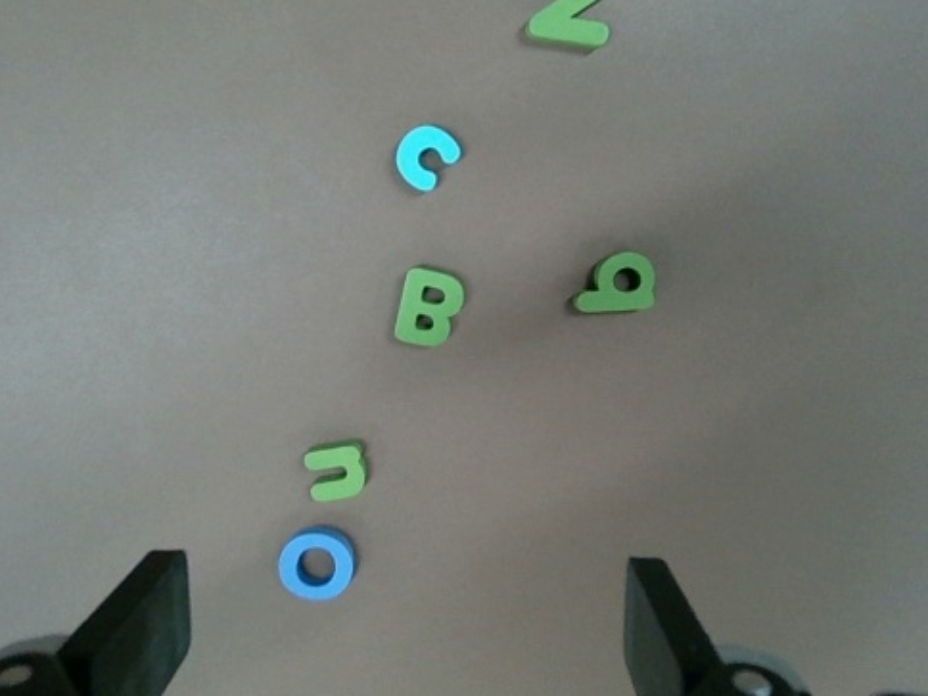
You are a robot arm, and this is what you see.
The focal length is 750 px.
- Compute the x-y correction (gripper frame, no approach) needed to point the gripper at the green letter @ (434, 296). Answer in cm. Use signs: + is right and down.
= [0.1, -5.6]
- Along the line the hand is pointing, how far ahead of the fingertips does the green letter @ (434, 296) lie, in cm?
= 15.6
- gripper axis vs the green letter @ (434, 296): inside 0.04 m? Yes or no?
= No.
